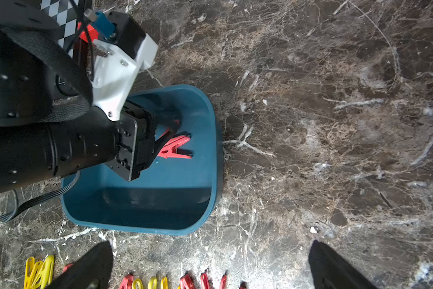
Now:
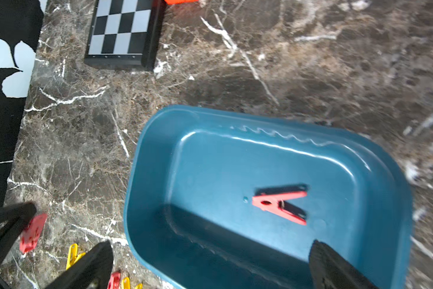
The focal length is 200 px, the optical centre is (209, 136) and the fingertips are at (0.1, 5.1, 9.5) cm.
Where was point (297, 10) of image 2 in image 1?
[169, 29]
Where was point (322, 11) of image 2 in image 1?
[182, 26]
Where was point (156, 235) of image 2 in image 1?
[94, 210]
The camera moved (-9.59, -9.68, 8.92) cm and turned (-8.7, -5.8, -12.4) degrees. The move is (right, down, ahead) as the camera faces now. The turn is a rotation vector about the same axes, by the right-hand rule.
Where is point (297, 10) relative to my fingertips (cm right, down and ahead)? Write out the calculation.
In image 1: (169, 29)
Lens distortion: small
Without the rotation = (169, 29) rotated by (8.7, 5.8, 12.4) degrees = (216, -17)
Shift in x = 216 − 297 = -81 px
Pixels from centre = 216 − 209 = 7 px
Depth = (focal length × move right − pixels from centre × move ahead) / shift = (200 × (-9.59) − 7 × 8.92) / (-81) = (-1918 − 62.44) / (-81) = -1980.44 / (-81) = 24.4 cm
Right of the camera ≈ 10.8 cm
Down from the camera ≈ -14.4 cm
Offset = (right, down, depth) − fingertips = (10.8, -14.4, 24.4) − (0.1, 5.1, 9.5) = (10.7, -19.5, 14.9) cm
Between the fingers? no
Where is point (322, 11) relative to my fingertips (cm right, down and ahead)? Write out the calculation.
In image 1: (182, 26)
Lens distortion: small
Without the rotation = (182, 26) rotated by (8.7, 5.8, 12.4) degrees = (231, -18)
Shift in x = 231 − 322 = -91 px
Pixels from centre = 231 − 209 = 22 px
Depth = (focal length × move right − pixels from centre × move ahead) / shift = (200 × (-9.59) − 22 × 8.92) / (-91) = (-1918 − 196.24) / (-91) = -2114.24 / (-91) = 23.2 cm
Right of the camera ≈ 13.1 cm
Down from the camera ≈ -13.6 cm
Offset = (right, down, depth) − fingertips = (13.1, -13.6, 23.2) − (0.1, 5.1, 9.5) = (13.0, -18.7, 13.7) cm
Between the fingers? no
